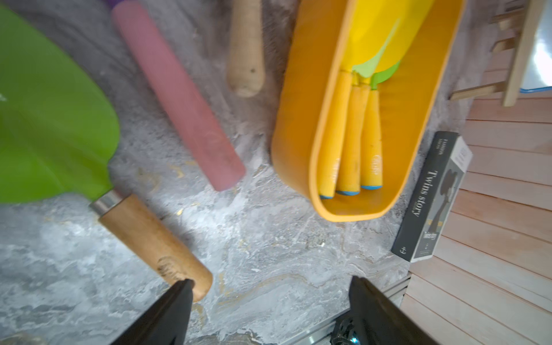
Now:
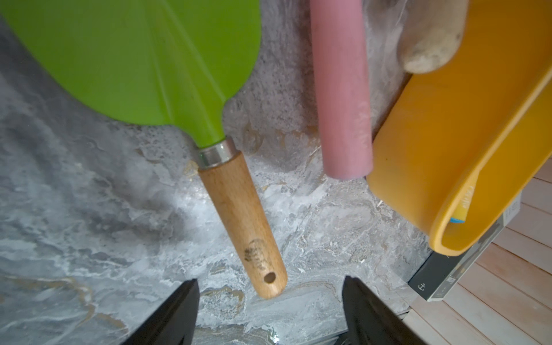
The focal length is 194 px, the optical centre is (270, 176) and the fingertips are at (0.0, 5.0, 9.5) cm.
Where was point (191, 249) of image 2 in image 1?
[129, 281]
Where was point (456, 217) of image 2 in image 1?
[370, 184]
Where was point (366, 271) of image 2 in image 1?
[332, 252]
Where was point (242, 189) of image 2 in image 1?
[135, 223]
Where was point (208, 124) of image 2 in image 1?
[94, 183]
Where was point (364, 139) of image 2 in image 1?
[222, 157]
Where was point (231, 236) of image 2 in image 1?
[144, 261]
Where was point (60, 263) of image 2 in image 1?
[7, 323]
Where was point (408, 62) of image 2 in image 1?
[236, 93]
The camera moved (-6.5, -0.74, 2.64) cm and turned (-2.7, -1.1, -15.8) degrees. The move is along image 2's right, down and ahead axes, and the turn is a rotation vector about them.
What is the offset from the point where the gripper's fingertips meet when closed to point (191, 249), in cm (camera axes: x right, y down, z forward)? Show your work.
Same point in image 1: (129, 281)
Lens distortion: small
With the camera's turn undone = (129, 281) rotated by (2.7, 1.1, 15.8) degrees = (116, 228)
Parallax in x = 116 − 191 = -75 px
Pixels from centre = 116 − 270 = -154 px
Depth = (focal length × move right − pixels from centre × move ahead) ÷ parallax = (194 × (-6.5) − (-154) × 2.64) ÷ (-75) = (-1261 − (-406.56)) ÷ (-75) = -854.44 ÷ (-75) = 11.4 cm
Right of the camera ≈ -4.7 cm
Down from the camera ≈ 4.1 cm
From the fingertips = (right, down, depth) − fingertips = (-4.7, 4.1, 11.4) − (0.0, 5.0, 9.5) = (-4.7, -0.9, 1.9) cm
Is that point where the fingertips would close? no
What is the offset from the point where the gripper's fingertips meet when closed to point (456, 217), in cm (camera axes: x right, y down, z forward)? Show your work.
Same point in image 1: (370, 184)
Lens distortion: small
With the camera's turn undone = (370, 184) rotated by (2.7, 1.1, 15.8) degrees = (370, 203)
Parallax in x = 370 − 456 = -86 px
Pixels from centre = 370 − 270 = 100 px
Depth = (focal length × move right − pixels from centre × move ahead) ÷ parallax = (194 × (-6.5) − 100 × 2.64) ÷ (-86) = (-1261 − 264) ÷ (-86) = -1525 ÷ (-86) = 17.7 cm
Right of the camera ≈ 17.1 cm
Down from the camera ≈ 3.5 cm
From the fingertips = (right, down, depth) − fingertips = (17.1, 3.5, 17.7) − (0.0, 5.0, 9.5) = (17.1, -1.5, 8.2) cm
Is that point where the fingertips would close? no
